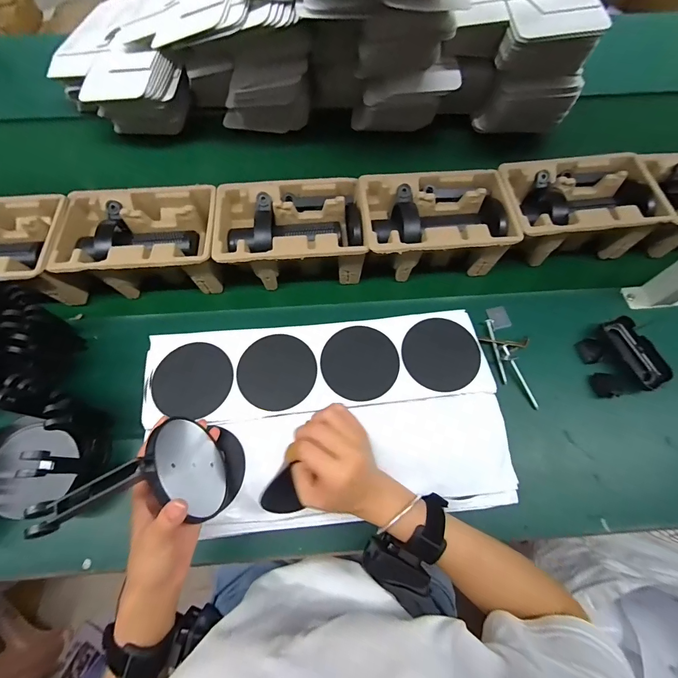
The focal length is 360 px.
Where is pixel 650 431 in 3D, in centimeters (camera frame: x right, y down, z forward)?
(42.6, 12.6, 48.6)

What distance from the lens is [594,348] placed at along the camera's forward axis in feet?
1.73

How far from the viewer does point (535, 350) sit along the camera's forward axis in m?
0.53

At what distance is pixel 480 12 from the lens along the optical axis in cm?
62.8

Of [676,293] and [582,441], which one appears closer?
[582,441]

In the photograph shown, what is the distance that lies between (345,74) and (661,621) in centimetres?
117.7

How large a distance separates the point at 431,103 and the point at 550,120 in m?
0.24

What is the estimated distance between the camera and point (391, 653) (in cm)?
25.9

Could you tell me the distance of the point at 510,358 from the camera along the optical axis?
1.704 feet

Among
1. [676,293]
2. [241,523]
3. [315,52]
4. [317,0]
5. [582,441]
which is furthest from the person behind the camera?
[315,52]

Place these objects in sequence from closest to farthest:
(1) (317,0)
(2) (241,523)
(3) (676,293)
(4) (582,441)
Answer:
(2) (241,523)
(4) (582,441)
(3) (676,293)
(1) (317,0)

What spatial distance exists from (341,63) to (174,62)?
338 millimetres

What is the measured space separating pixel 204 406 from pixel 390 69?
2.173 feet

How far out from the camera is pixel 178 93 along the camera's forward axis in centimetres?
71.9

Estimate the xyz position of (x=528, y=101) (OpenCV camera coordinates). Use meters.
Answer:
(0.361, -0.453, 0.667)

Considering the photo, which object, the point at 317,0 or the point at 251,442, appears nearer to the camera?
the point at 251,442

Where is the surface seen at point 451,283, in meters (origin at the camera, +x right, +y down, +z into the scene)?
(0.205, -0.101, 0.642)

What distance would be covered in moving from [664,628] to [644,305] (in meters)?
0.57

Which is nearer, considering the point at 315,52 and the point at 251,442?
the point at 251,442

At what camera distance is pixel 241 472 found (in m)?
0.40

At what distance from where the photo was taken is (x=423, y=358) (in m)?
0.43

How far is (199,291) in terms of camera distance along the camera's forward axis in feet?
1.94
